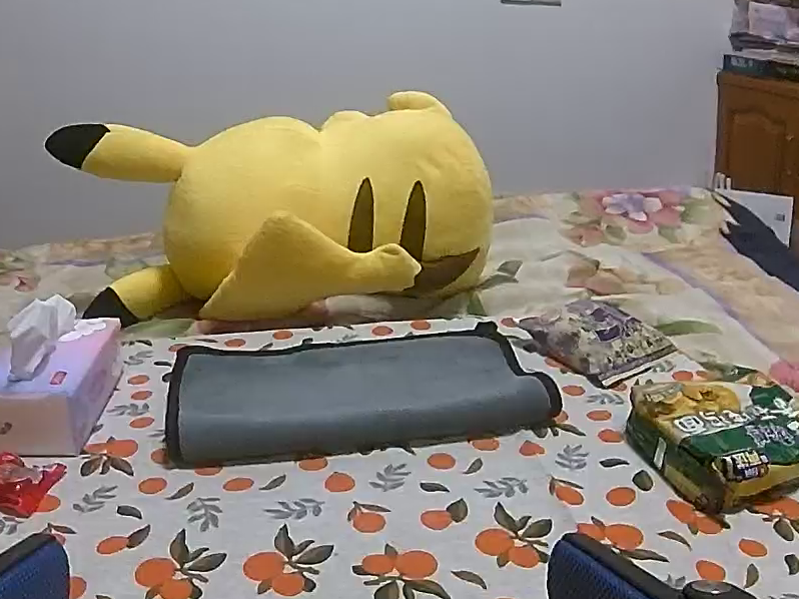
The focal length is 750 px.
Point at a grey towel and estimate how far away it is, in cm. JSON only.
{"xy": [358, 395], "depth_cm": 60.3}
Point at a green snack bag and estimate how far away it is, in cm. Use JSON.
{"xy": [732, 441], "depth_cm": 45.6}
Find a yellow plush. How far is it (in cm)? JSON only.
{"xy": [286, 214], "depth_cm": 73.7}
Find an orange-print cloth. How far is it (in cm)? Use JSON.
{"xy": [369, 585], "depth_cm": 41.4}
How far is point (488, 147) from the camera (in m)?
1.896
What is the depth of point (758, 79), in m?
1.639
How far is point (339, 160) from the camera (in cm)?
84.1
